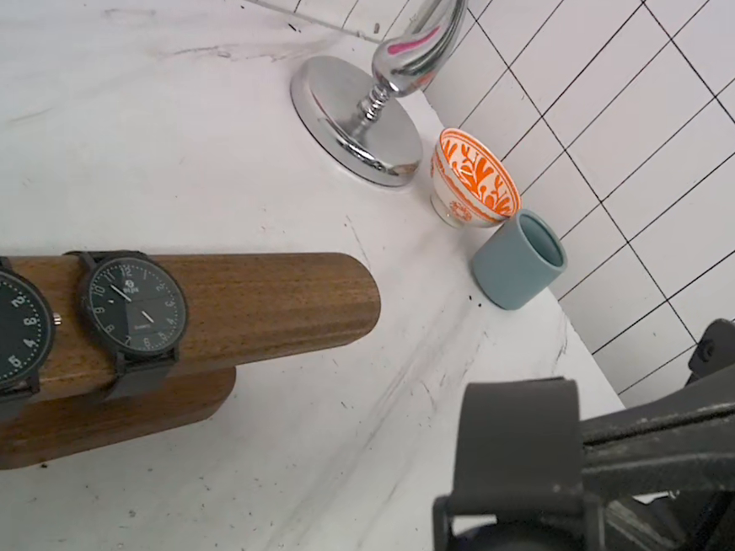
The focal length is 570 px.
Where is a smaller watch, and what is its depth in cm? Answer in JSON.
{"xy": [133, 304], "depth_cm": 22.4}
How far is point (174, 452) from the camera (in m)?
0.29
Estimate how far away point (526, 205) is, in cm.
78.5
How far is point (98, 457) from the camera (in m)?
0.27
